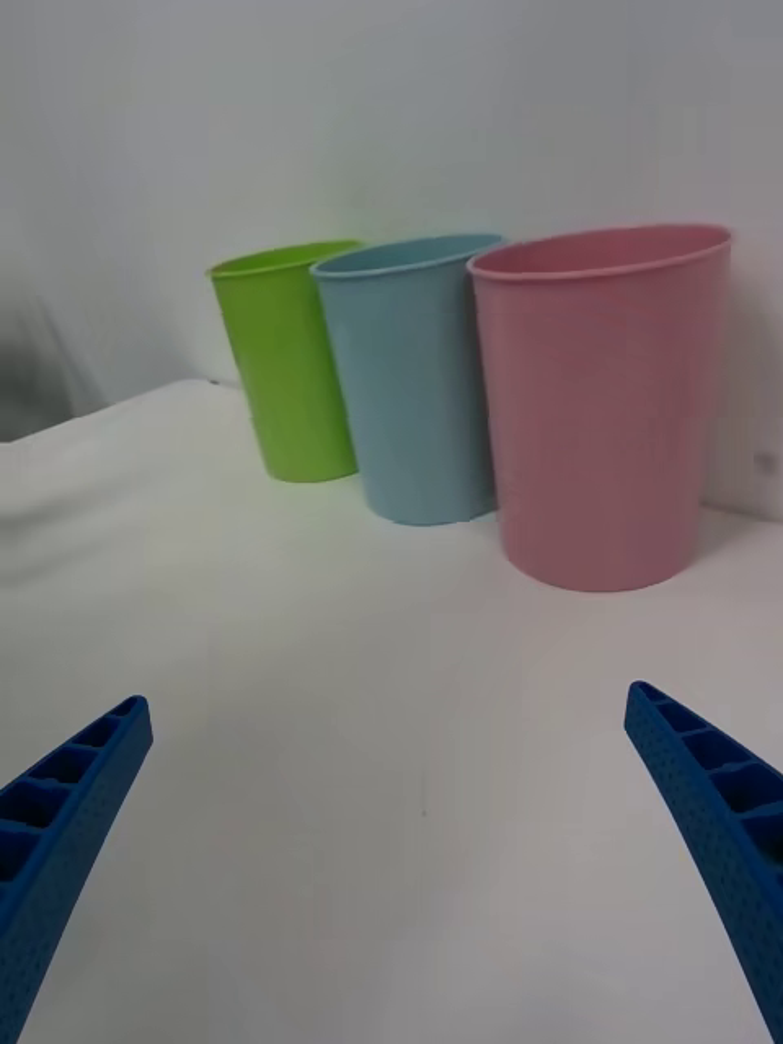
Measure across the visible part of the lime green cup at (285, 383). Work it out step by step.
True size ≈ 25.9 cm
Endpoints: (285, 248), (285, 480)
Apparent size = 480 - 248 = 232 px
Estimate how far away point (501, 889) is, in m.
0.289
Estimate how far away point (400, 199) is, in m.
0.626
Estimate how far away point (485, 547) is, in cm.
53.7
